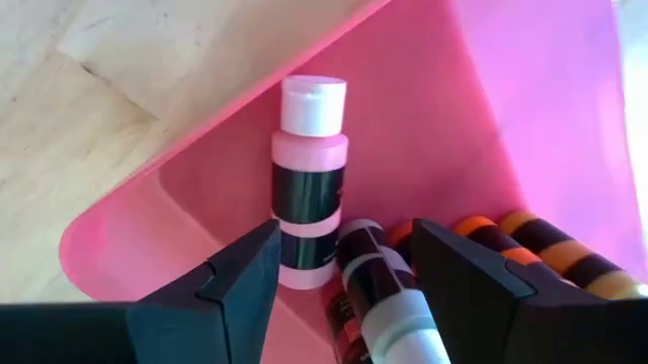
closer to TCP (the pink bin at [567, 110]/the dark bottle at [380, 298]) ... the dark bottle
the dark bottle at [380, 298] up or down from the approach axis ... down
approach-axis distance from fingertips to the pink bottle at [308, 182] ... 3.5 cm
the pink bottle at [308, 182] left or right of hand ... left
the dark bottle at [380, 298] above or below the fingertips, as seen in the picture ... below
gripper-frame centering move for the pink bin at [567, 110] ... right 13.8 cm and up 2.6 cm
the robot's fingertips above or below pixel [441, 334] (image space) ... above
